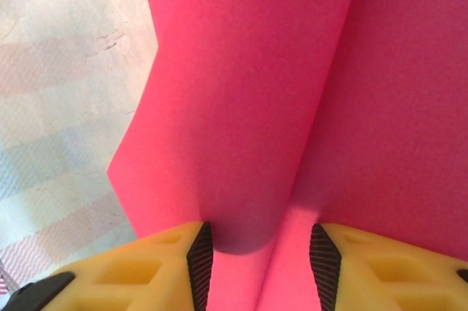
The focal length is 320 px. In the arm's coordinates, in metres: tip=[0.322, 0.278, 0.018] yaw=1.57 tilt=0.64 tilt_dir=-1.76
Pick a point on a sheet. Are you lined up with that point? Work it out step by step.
Sheet: at (410, 82)
Going straight down, the gripper lands at: (263, 237)
Error right in the image ≈ 0.032 m
Error up in the image ≈ 0.048 m
Image right, in the arm's axes = (cos(yaw), sin(yaw)) = (cos(1.57), sin(1.57)) = (0.001, 1.000)
Image up, in the arm's axes = (-sin(yaw), cos(yaw)) = (-1.000, 0.001)
Move = error right × image right + error up × image up = 0.032 × (0.001, 1.000) + 0.048 × (-1.000, 0.001) = (-0.048, 0.032) m
New position = tip + move = (0.322, 0.278) + (-0.048, 0.032) = (0.274, 0.310) m
Distance to move = √((-0.048)² + 0.032²) = 0.058 m
Lined up (within 0.02 m)? 0.058 ≥ 0.02, so no
